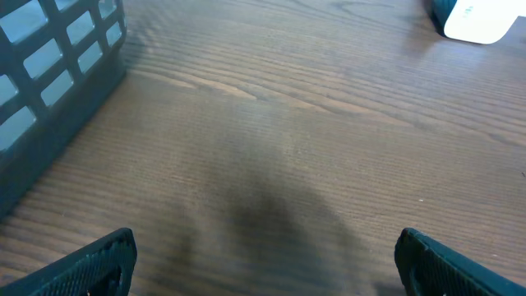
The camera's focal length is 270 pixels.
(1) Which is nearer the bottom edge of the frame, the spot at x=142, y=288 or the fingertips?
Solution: The spot at x=142, y=288 is closer to the bottom edge than the fingertips.
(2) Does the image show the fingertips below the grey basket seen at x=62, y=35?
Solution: Yes.
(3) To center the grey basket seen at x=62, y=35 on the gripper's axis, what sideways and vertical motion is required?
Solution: It's 12.1 cm to the left and 6.3 cm up.
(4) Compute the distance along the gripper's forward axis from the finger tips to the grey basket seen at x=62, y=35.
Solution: 10.1 cm.
